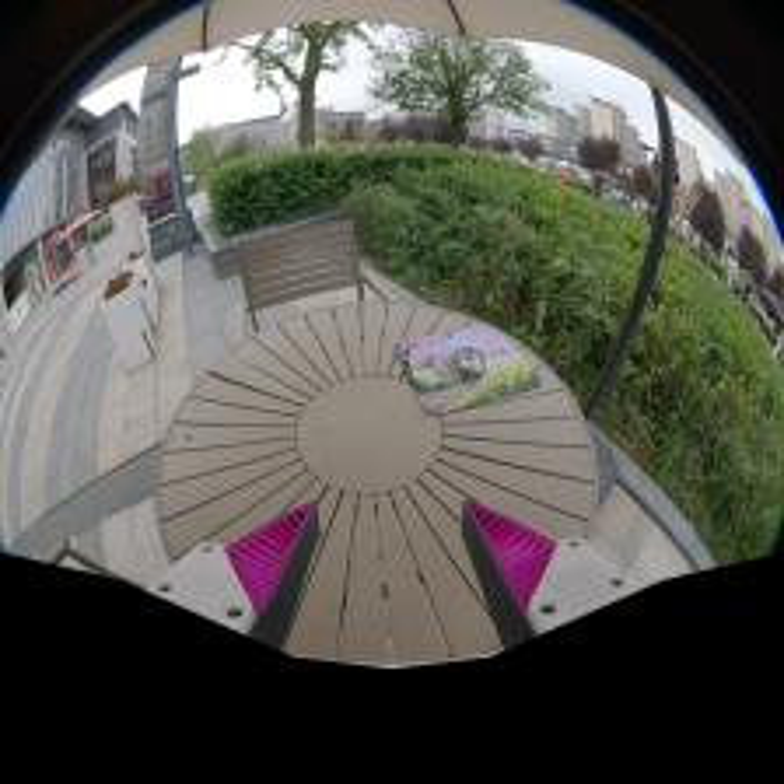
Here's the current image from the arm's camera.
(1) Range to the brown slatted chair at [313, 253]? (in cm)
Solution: 112.5 centimeters
